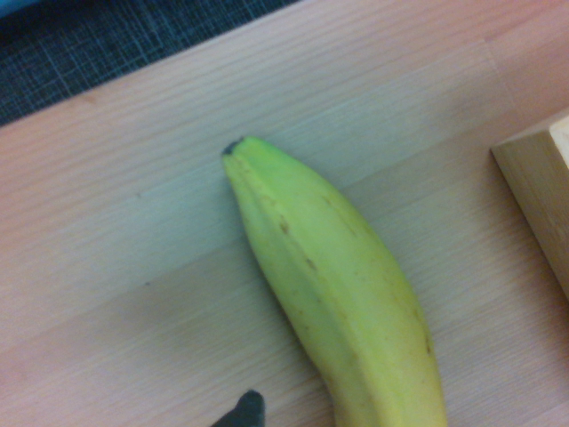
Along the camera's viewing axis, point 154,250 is 0.175 meters out.
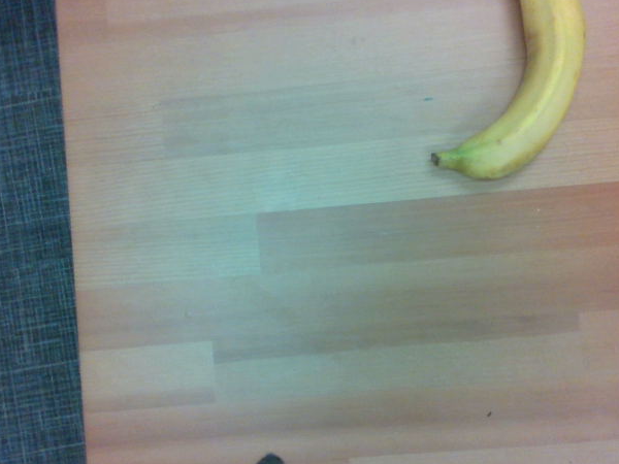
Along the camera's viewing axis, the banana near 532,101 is 0.400 meters out.
